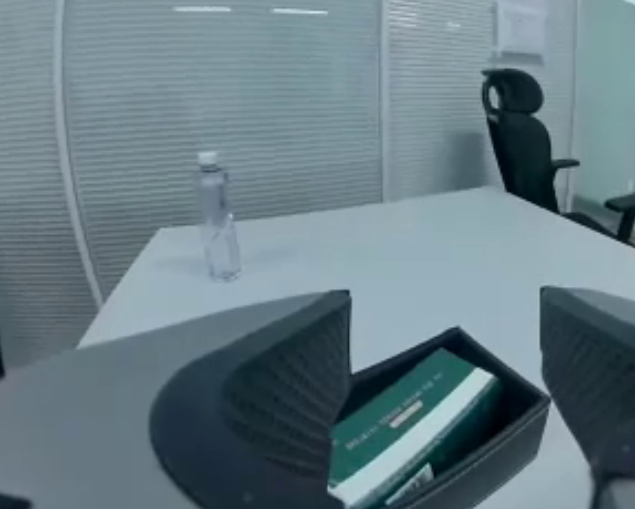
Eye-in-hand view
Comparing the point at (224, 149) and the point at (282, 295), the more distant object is the point at (224, 149).
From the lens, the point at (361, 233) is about 788 millimeters away.
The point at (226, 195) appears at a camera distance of 619 millimeters.
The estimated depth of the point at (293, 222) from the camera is 880 millimeters.
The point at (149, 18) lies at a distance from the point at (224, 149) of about 466 millimeters.
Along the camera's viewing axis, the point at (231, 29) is 912 millimeters out.
